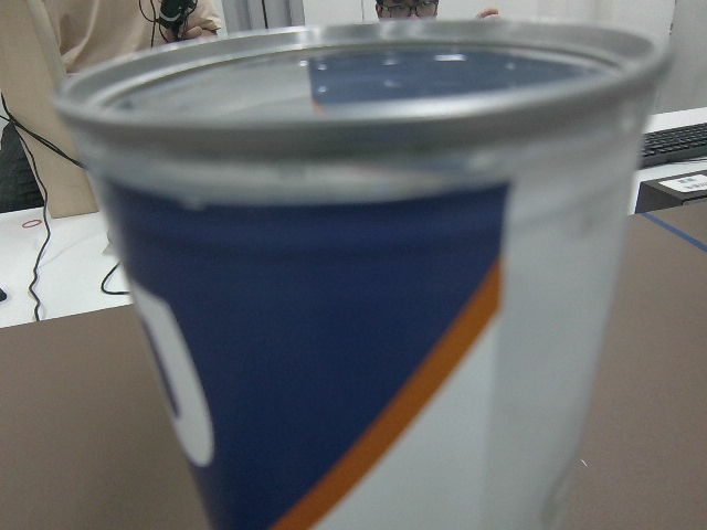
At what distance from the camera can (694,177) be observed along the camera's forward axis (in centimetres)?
76.1

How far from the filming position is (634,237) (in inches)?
21.34

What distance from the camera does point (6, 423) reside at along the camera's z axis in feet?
1.25

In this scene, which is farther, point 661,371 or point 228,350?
point 661,371

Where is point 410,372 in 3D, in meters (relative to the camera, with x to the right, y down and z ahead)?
(0.016, 0.030, 0.144)

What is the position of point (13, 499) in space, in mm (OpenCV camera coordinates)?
(-214, 147, 320)

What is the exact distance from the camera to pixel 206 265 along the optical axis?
13.5cm

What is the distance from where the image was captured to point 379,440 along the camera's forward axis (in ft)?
0.49

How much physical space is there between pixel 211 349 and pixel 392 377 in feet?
0.17

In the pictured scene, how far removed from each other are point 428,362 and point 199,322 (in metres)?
0.07

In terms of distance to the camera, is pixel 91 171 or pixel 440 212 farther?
pixel 91 171

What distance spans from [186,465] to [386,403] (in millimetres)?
240

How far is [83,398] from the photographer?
0.40 m

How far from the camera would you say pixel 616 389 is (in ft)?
1.17

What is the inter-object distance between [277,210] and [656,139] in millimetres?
1197

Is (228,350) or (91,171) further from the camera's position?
(91,171)

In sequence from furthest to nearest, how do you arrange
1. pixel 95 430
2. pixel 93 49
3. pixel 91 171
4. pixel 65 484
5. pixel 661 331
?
pixel 93 49
pixel 661 331
pixel 95 430
pixel 65 484
pixel 91 171

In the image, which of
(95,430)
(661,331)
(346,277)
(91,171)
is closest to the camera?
(346,277)

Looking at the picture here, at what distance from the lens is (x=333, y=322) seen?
13.1cm

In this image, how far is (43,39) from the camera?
916 mm

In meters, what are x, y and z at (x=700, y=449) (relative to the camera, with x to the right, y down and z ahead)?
(0.210, 0.111, 0.308)

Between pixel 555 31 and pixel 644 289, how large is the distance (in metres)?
0.24

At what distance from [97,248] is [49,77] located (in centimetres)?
33.6
